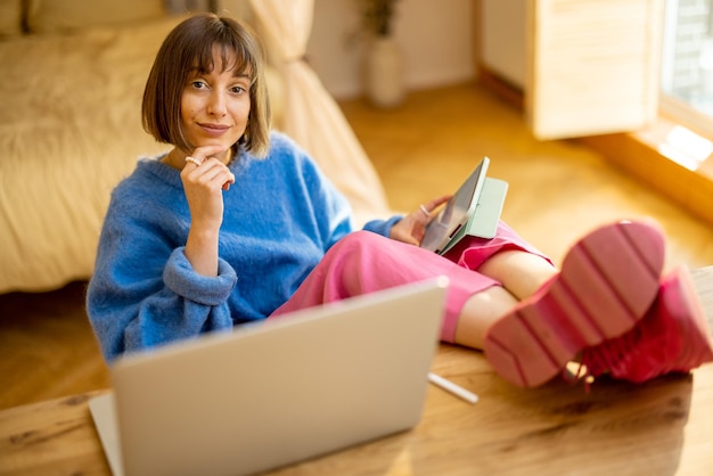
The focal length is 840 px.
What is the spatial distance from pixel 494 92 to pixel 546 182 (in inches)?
40.8

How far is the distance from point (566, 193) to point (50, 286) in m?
1.61

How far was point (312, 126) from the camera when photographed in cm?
254

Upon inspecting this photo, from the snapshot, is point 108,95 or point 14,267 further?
point 108,95

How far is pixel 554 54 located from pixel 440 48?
4.16 ft

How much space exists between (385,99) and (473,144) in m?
0.63

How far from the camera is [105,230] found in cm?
132

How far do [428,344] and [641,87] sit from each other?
2153 millimetres

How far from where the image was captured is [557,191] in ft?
9.02

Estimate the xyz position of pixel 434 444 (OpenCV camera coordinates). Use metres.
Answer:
(0.09, 0.25, 0.99)

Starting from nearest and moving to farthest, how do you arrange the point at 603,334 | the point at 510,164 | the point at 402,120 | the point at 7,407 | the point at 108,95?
the point at 603,334 → the point at 7,407 → the point at 108,95 → the point at 510,164 → the point at 402,120

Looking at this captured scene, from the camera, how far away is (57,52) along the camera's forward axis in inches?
111

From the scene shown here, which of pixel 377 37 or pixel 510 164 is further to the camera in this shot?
pixel 377 37

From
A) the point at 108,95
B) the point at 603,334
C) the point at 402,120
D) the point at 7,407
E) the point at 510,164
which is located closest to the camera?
the point at 603,334

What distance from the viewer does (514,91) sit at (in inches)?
141

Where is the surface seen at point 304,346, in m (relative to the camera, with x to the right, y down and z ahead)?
(-0.05, 0.11, 0.83)

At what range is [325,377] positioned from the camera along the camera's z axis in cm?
88

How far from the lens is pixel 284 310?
4.26 feet

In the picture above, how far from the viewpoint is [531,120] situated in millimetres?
2797

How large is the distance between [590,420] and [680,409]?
0.11 m

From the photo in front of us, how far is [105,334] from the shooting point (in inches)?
49.1

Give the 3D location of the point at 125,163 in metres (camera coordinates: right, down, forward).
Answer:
(-0.59, -0.19, 2.13)

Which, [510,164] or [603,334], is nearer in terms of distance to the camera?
[603,334]
